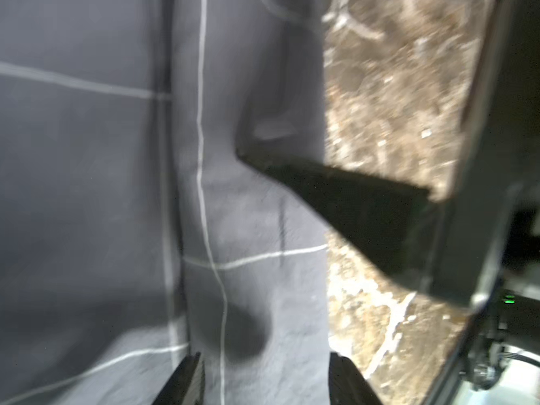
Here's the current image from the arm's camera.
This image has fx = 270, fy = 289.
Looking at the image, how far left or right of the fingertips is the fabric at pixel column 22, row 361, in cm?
left by 8.6 cm
